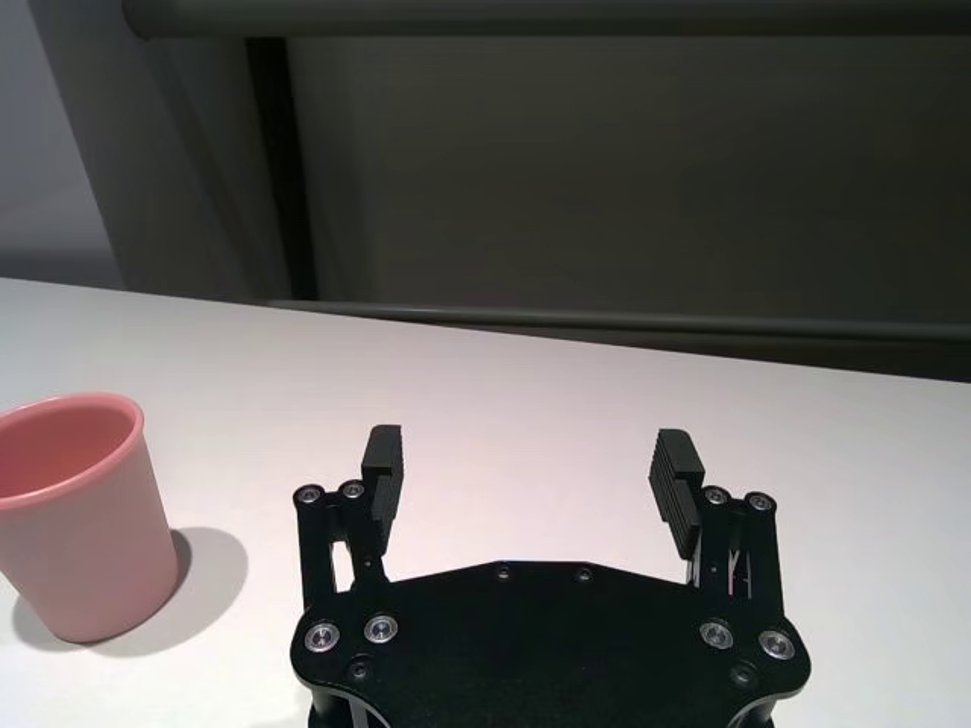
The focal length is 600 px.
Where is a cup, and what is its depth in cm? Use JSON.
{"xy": [73, 511], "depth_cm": 20.4}
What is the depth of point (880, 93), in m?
0.77
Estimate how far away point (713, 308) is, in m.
0.95
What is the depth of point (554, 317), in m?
0.79
